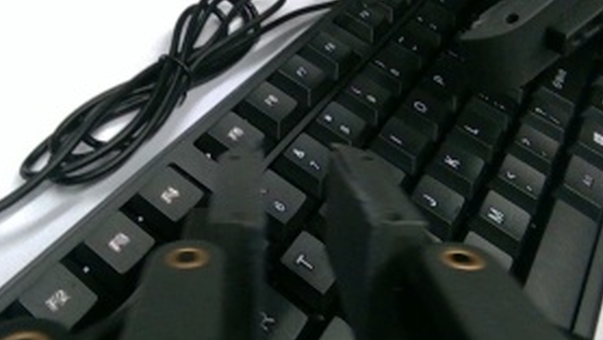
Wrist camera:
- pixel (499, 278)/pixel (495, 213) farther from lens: pixel (495, 213)
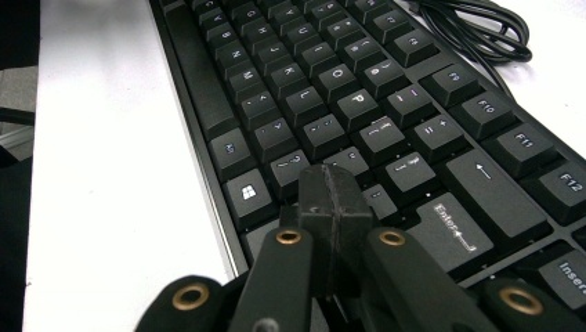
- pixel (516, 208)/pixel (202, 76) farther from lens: pixel (202, 76)
